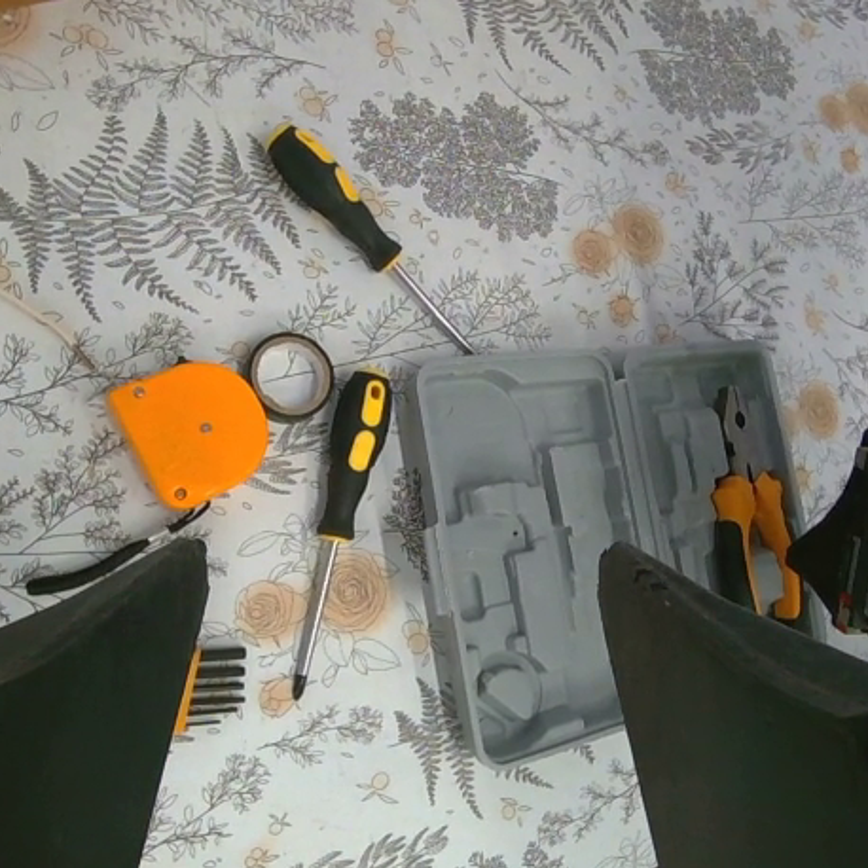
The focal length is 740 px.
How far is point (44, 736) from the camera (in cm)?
8.5
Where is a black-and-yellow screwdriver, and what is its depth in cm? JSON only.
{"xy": [309, 169], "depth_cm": 35.3}
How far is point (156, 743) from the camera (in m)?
0.122
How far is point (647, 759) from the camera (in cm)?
12.1
